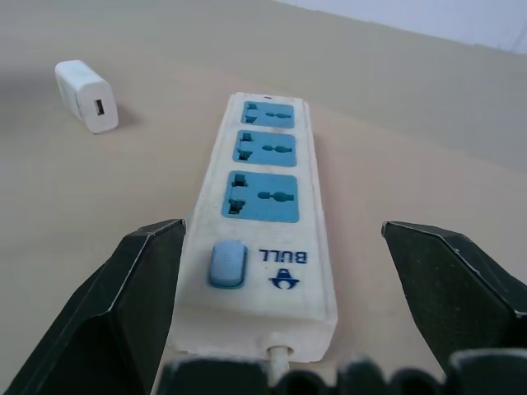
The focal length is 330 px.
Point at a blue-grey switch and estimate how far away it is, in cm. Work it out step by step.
Position in the image: (227, 266)
Opposite edges: (211, 263), (245, 266)
Apparent span = √((245 - 211)² + (266 - 263)²) = 34 px
Real span ≈ 1.2 cm
Distance = focal length × real span / apparent span = 330 × 1.2 / 34 = 11.6 cm
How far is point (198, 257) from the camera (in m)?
0.12
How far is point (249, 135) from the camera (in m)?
0.18
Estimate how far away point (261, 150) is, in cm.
17.4
